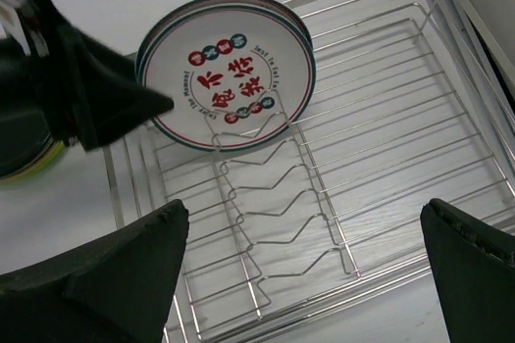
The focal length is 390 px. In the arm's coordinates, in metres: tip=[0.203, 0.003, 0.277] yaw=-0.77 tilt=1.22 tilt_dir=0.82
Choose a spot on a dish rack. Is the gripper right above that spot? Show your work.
Dish rack: pixel (306, 227)
Spot straight below the gripper: (321, 266)
Offset right in the image ≈ -0.016 m
Offset up in the image ≈ 0.041 m
Image right, in the arm's axes = (cos(yaw), sin(yaw)) = (cos(-0.77), sin(-0.77)) = (0.718, -0.696)
Image up, in the arm's axes = (-sin(yaw), cos(yaw)) = (0.696, 0.718)
Move = offset right × image right + offset up × image up = -0.016 × (0.718, -0.696) + 0.041 × (0.696, 0.718) = (0.017, 0.041) m
New position = tip + move = (0.203, 0.003) + (0.017, 0.041) = (0.220, 0.044) m
Length of the move = √(0.017² + 0.041²) = 0.044 m
Lined up (within 0.02 m)? 0.044 ≥ 0.02, so no
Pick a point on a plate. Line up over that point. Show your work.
Plate: pixel (234, 66)
Spot straight below the gripper: (321, 266)
Offset right in the image ≈ -0.081 m
Offset up in the image ≈ 0.184 m
Image right, in the arm's axes = (cos(yaw), sin(yaw)) = (cos(-0.77), sin(-0.77)) = (0.718, -0.696)
Image up, in the arm's axes = (-sin(yaw), cos(yaw)) = (0.696, 0.718)
Move = offset right × image right + offset up × image up = -0.081 × (0.718, -0.696) + 0.184 × (0.696, 0.718) = (0.070, 0.188) m
New position = tip + move = (0.203, 0.003) + (0.070, 0.188) = (0.273, 0.191) m
Length of the move = √(0.070² + 0.188²) = 0.201 m
Already lined up (within 0.02 m)? 0.201 ≥ 0.02, so no
